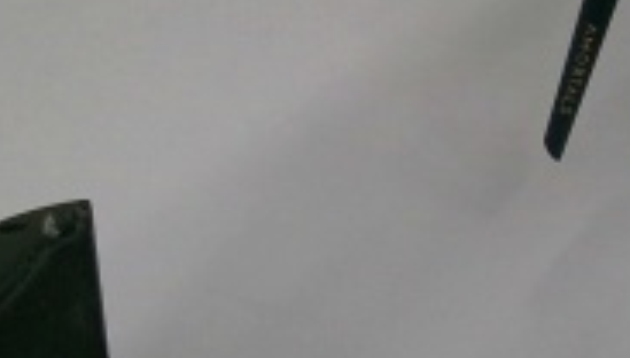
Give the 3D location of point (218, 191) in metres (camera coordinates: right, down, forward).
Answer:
(-0.026, 0.004, 0.209)

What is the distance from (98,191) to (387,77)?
0.312 feet

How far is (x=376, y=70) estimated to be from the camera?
9.54 inches

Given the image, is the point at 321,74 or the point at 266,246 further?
the point at 321,74

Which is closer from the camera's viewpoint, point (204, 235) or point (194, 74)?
point (204, 235)

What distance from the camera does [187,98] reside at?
23.4 centimetres

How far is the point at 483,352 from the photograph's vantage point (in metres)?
0.174

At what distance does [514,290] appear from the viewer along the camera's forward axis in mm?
186

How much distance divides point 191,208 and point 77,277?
0.113 m

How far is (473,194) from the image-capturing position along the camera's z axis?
208mm

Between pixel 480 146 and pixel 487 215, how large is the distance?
0.087 ft

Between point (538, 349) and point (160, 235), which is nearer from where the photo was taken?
point (538, 349)

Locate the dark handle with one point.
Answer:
[586,15]

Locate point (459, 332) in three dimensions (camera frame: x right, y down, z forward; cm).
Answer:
(3.5, 3.7, 17.8)

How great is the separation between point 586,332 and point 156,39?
6.43 inches

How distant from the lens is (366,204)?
20.5 centimetres

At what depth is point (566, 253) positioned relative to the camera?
0.194 meters

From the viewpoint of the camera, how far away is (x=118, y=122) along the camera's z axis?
228 millimetres
